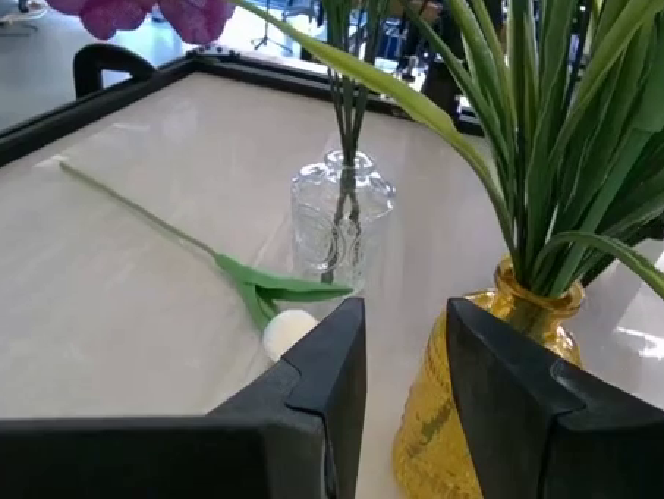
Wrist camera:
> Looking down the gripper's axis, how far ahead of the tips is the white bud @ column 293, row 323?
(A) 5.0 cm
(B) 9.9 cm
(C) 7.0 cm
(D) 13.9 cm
D
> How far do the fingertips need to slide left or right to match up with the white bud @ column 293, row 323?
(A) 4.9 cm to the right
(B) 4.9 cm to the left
B
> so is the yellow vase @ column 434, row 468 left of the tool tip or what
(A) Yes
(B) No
B
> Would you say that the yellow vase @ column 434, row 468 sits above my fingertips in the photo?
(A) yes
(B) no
B
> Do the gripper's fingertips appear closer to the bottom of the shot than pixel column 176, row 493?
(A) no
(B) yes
A
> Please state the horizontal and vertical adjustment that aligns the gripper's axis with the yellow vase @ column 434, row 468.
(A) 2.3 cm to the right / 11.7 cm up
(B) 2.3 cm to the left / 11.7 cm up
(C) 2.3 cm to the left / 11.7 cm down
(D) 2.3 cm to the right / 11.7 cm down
D
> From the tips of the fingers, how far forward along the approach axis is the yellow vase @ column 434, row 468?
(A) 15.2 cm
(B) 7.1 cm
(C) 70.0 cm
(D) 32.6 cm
B
